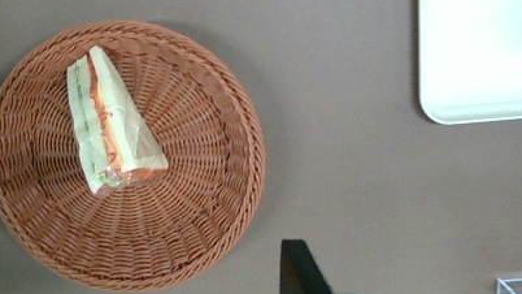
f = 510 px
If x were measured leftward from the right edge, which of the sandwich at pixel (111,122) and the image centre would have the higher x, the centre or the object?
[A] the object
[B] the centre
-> [A] the object
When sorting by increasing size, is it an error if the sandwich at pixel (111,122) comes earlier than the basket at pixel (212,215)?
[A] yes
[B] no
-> [B] no
